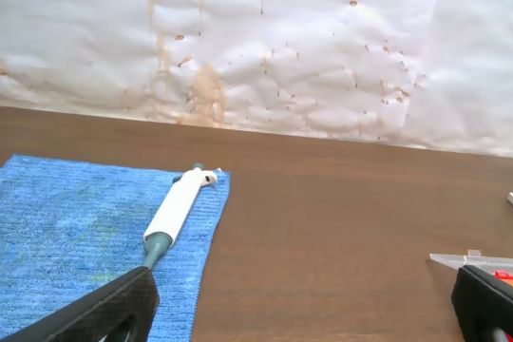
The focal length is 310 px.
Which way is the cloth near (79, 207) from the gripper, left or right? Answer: left
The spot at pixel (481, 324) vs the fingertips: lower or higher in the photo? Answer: lower
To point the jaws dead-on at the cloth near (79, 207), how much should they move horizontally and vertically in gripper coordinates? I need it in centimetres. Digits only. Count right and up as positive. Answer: -27, -12
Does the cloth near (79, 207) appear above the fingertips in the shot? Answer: yes
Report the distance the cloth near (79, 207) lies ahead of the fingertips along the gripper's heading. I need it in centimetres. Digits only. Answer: 21
